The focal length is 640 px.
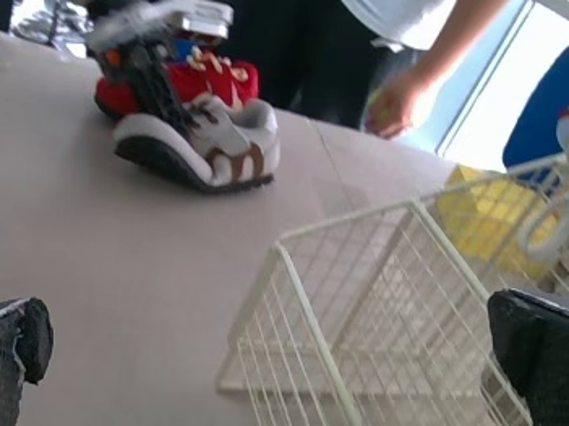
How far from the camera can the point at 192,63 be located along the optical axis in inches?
22.45

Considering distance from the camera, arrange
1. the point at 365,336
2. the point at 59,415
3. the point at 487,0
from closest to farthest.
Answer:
1. the point at 59,415
2. the point at 365,336
3. the point at 487,0

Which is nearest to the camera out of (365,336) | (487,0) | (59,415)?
(59,415)

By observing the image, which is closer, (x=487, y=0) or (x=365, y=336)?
(x=365, y=336)

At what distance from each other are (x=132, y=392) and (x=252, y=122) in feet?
0.963

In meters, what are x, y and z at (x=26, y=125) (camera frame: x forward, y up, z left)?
(0.514, 0.073, 0.215)

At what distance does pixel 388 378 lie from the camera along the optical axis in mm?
407

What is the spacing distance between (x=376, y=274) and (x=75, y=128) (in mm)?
325

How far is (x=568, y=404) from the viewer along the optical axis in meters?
0.087

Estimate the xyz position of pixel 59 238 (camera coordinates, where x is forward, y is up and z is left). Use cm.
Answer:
(41.7, -1.7, 15.2)

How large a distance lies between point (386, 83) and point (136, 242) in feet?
2.191

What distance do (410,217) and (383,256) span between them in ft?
0.081

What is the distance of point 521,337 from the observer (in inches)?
3.82

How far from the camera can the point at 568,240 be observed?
322mm

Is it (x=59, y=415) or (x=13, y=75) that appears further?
(x=13, y=75)

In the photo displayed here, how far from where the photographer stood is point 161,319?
39.1cm

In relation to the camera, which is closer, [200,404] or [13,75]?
[200,404]

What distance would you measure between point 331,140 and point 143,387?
44.0 cm

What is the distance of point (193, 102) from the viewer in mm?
551

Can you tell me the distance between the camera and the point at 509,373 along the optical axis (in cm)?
10.0

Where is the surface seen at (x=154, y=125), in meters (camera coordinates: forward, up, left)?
(0.490, 0.068, 0.101)

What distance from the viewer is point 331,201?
601 mm

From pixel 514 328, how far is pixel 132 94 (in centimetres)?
48.3
